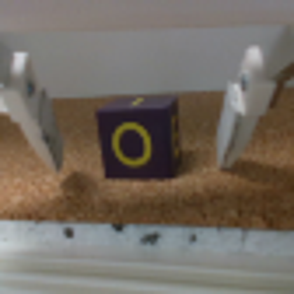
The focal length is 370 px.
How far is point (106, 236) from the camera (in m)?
0.149
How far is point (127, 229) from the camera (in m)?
0.146
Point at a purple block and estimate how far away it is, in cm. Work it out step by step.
Pixel: (138, 134)
Edges: (99, 136), (176, 136)
Size in pixels = 176 − 99 = 77 px
Real size ≈ 3.8 cm
Depth = focal length × real size ÷ size in pixels = 370 × 3.8 ÷ 77 = 18.3 cm
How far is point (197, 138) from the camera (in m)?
0.248
